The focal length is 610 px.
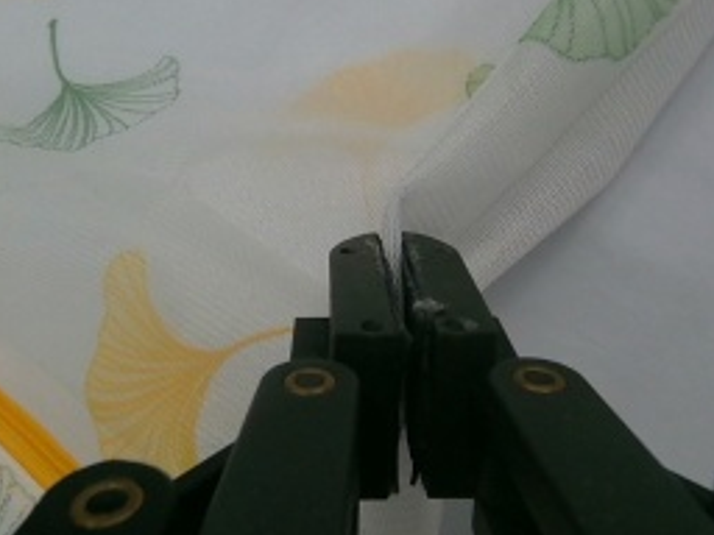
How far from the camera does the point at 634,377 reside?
116mm

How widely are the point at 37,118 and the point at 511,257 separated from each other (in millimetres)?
142

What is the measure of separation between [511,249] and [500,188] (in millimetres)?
12

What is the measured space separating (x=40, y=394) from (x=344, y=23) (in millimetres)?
120

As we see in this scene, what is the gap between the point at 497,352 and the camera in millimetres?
78

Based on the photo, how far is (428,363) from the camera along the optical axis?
0.255 feet

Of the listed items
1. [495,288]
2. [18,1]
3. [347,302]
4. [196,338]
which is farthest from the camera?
[18,1]

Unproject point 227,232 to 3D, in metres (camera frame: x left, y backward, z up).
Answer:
(0.032, -0.148, 0.009)

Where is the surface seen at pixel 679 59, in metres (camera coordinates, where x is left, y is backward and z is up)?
(-0.061, -0.115, 0.040)

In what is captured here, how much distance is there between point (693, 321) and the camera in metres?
0.116

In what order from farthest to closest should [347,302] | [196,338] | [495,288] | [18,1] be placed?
[18,1] > [196,338] > [495,288] > [347,302]

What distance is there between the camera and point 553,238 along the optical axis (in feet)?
0.365

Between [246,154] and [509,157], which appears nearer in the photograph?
[509,157]

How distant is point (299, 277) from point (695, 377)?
79mm

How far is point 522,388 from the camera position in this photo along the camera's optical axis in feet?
0.229

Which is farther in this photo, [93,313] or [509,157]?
[93,313]

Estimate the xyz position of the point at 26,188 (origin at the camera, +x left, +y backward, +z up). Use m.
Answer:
(0.092, -0.167, 0.022)

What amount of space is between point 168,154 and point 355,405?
0.373ft

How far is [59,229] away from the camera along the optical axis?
0.159 metres

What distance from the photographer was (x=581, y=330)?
0.398 ft

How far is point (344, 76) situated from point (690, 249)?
8.8 cm

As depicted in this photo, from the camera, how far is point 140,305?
0.479ft

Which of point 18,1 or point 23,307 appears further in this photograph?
point 18,1
